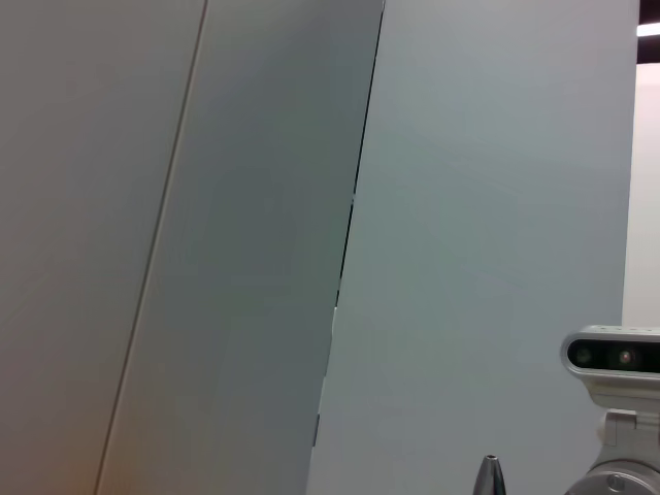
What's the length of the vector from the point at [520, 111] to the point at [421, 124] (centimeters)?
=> Roughly 14.6 centimeters.
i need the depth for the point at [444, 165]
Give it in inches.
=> Roughly 37.5 inches.
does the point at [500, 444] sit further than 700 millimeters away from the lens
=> Yes.
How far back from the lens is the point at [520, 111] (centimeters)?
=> Roughly 94.4 centimeters.
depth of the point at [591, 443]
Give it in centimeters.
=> Roughly 81.9 centimeters.
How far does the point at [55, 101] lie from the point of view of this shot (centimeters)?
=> Roughly 48.9 centimeters.
